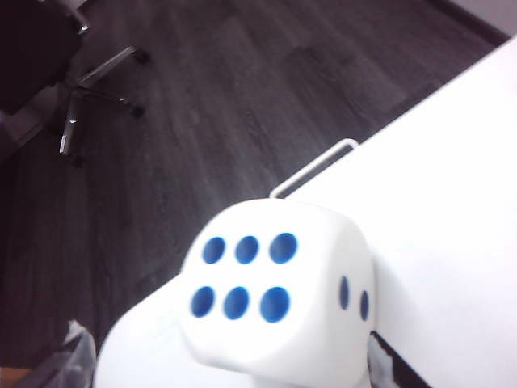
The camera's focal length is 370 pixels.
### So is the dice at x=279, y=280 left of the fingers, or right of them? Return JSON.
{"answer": "right"}

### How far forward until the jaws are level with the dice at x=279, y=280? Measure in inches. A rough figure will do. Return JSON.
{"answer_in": 2}

